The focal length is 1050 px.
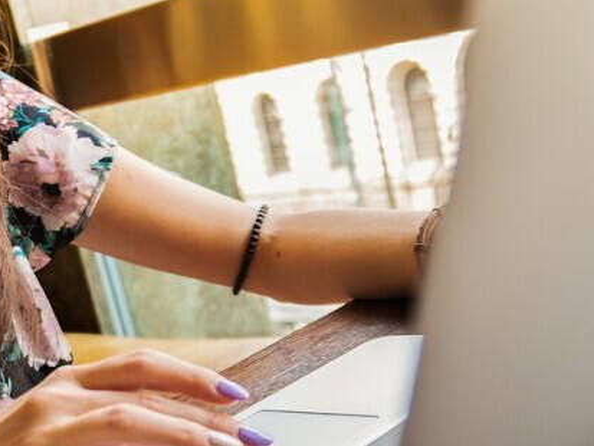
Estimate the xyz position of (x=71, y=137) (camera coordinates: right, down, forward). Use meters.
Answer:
(-0.23, -0.09, 1.03)

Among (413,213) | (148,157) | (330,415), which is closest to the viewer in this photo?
(330,415)

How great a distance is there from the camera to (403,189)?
12.4 ft

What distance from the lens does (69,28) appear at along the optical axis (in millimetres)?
2289

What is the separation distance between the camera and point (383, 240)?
0.85 m

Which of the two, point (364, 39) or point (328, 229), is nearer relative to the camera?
point (328, 229)

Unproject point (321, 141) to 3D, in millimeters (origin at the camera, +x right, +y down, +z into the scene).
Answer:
(127, -440, 5760)

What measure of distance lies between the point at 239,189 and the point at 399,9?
47.3 inches

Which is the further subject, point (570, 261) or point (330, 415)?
point (330, 415)

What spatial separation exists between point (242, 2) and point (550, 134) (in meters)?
1.61

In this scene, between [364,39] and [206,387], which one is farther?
[364,39]

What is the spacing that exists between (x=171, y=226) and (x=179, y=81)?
96 centimetres

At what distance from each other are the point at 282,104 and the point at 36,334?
305cm

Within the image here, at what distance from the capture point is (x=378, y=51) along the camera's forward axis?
1.77 m

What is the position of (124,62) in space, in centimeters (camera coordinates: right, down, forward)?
(-34, -32, 205)

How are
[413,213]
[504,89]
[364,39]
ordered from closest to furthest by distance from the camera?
[504,89] < [413,213] < [364,39]

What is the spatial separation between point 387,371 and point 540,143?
392 mm

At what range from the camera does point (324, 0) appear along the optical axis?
168cm

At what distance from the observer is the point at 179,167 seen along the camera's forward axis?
266 centimetres

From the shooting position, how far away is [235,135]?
269 cm

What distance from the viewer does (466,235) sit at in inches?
8.3

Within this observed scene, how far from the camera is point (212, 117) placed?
2.64 metres

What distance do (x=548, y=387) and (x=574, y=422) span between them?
0.02m
